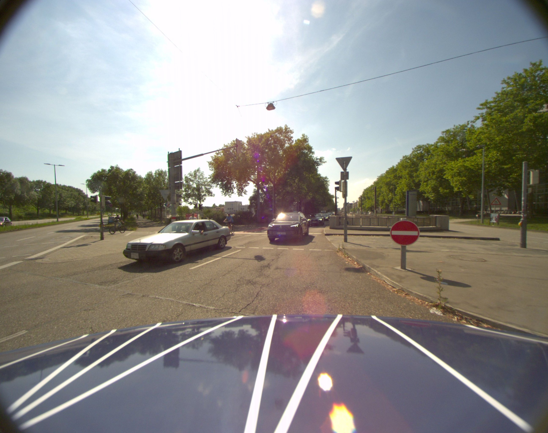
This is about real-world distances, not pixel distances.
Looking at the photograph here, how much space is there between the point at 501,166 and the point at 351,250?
104 feet

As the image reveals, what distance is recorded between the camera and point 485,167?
80.3ft

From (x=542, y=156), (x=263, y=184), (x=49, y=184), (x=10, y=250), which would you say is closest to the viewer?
(x=10, y=250)

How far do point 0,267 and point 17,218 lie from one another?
73404mm

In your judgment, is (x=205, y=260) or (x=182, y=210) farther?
(x=182, y=210)

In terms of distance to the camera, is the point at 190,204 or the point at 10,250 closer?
the point at 10,250

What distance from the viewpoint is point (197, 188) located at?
26358 millimetres

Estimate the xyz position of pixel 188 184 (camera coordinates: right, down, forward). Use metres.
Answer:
(-12.42, -4.81, 27.51)

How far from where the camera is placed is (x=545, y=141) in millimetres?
20350

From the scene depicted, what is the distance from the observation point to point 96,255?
868cm

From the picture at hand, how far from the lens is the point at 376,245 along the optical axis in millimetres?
9348

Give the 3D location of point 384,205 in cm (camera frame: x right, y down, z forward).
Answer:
(4393, -511, 7692)

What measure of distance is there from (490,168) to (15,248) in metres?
42.3

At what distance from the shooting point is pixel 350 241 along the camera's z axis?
10.7 m

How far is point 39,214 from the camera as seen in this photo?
197 feet

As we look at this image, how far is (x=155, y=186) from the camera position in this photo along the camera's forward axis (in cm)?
3181

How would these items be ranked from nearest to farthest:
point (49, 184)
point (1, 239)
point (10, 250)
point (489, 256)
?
1. point (489, 256)
2. point (10, 250)
3. point (1, 239)
4. point (49, 184)

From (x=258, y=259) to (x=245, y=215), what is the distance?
23.1 m

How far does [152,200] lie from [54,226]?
1286 cm

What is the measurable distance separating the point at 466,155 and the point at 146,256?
45419mm

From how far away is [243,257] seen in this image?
7.66 m

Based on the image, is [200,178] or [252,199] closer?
[200,178]

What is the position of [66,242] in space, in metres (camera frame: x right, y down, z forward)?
(-14.56, 1.65, 13.43)
